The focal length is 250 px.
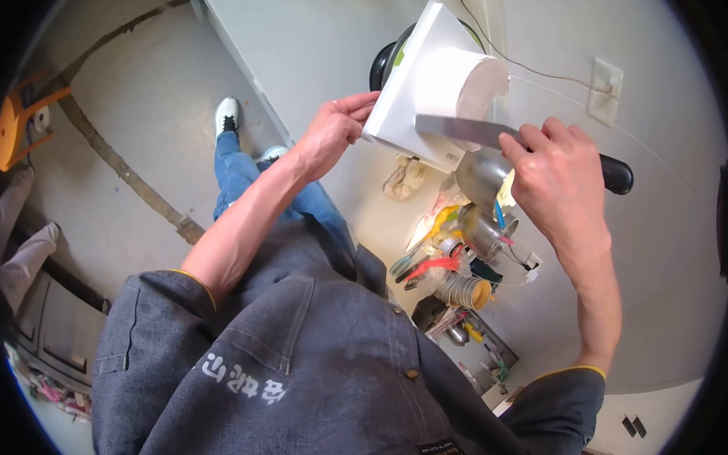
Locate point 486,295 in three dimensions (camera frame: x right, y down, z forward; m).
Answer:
(0.683, 0.379, 1.213)

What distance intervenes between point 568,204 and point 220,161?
0.893 metres

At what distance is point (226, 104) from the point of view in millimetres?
876

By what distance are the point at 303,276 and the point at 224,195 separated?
32.0 centimetres

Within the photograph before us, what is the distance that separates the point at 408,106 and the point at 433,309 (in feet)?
3.961

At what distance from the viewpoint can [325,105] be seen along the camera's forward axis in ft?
0.981

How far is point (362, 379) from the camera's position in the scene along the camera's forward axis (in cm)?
17.5

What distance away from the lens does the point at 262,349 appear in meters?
0.171

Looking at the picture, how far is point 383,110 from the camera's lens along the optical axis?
0.332 metres

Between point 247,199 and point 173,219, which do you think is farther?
point 173,219

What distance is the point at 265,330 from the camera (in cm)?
18.2

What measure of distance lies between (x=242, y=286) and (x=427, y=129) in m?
0.385

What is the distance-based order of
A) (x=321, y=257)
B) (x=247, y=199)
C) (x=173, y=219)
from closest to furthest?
(x=247, y=199) < (x=321, y=257) < (x=173, y=219)

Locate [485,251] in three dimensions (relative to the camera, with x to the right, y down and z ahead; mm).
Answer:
(471, 95, 870)

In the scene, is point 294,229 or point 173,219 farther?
point 173,219

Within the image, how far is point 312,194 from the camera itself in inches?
28.01

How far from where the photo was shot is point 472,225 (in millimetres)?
928

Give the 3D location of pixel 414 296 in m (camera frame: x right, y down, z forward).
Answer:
(0.279, 0.377, 1.298)

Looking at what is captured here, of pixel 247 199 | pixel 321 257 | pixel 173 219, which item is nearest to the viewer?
pixel 247 199

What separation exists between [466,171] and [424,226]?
264 millimetres

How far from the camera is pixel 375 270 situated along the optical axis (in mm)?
502

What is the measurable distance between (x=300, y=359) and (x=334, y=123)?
0.858 feet
